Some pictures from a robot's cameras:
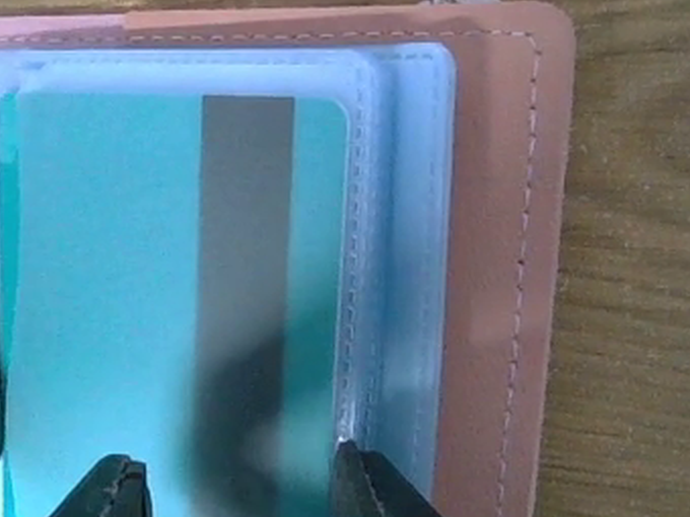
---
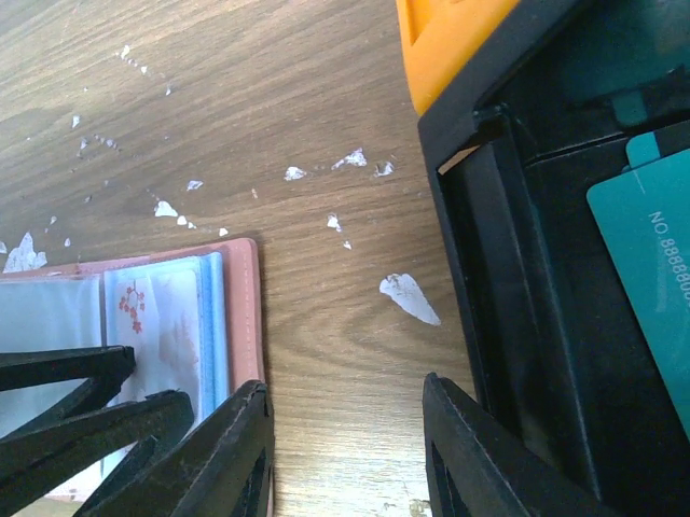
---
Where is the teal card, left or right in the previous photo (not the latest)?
Left
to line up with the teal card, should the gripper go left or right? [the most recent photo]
Right
